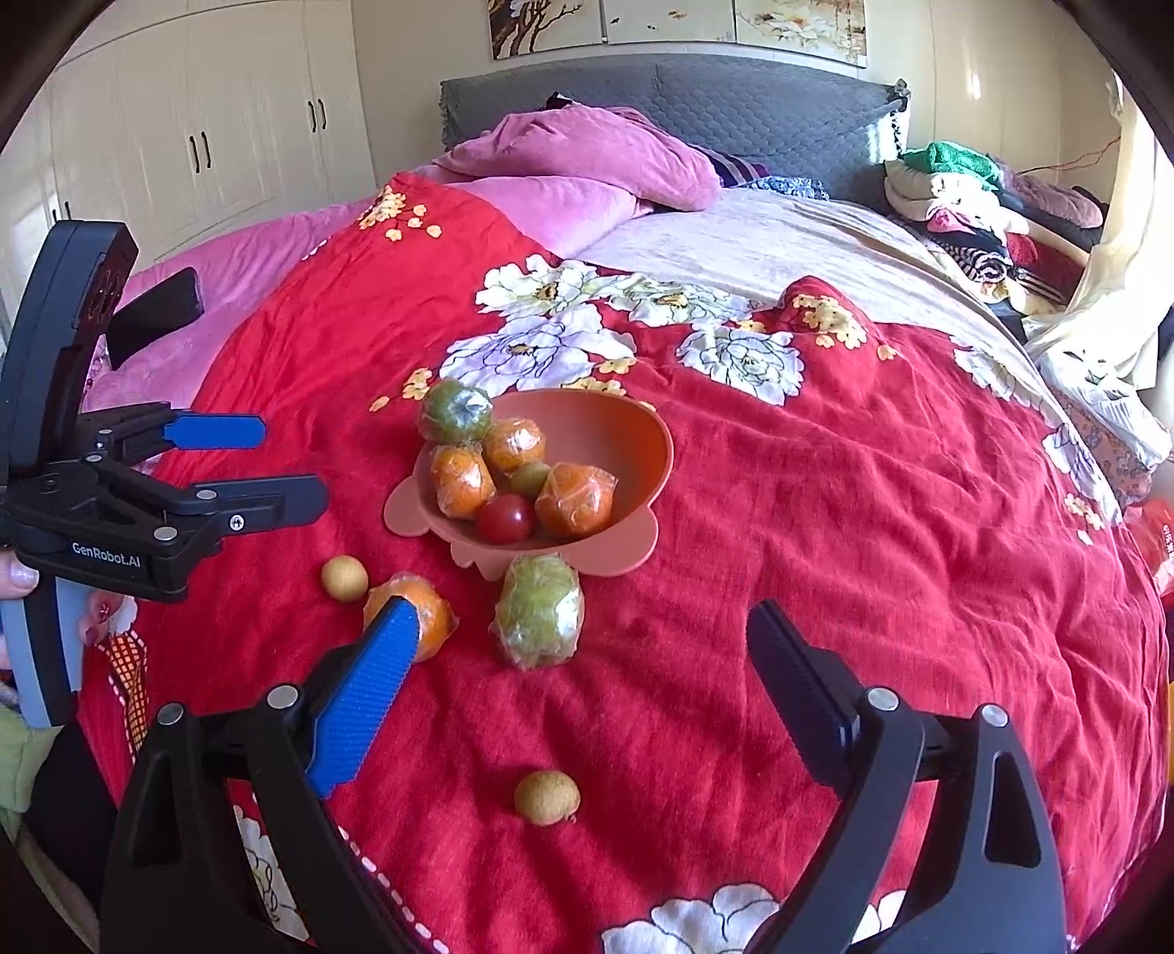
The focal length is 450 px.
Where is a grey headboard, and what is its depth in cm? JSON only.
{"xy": [797, 140], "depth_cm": 123.6}
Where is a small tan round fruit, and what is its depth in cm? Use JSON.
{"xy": [544, 800], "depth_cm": 13.1}
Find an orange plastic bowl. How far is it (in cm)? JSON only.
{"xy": [609, 432], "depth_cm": 27.6}
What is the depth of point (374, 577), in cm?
22.5
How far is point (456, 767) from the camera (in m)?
0.151
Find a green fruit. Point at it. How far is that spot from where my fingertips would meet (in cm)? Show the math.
Where the fingertips would meet: at (585, 608), depth ≈ 12.9 cm
Green fruit: at (458, 412), depth ≈ 24.6 cm
Forward = object depth − fingertip depth = 24.6 − 12.9 = 11.7 cm
Right of the fingertips ≈ -7.0 cm
Down from the fingertips ≈ -7.7 cm
Total distance = √(forward² + right² + down²) = √(11.7² + (-7.0)² + (-7.7)²) = 15.7 cm
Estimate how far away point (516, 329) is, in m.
0.413
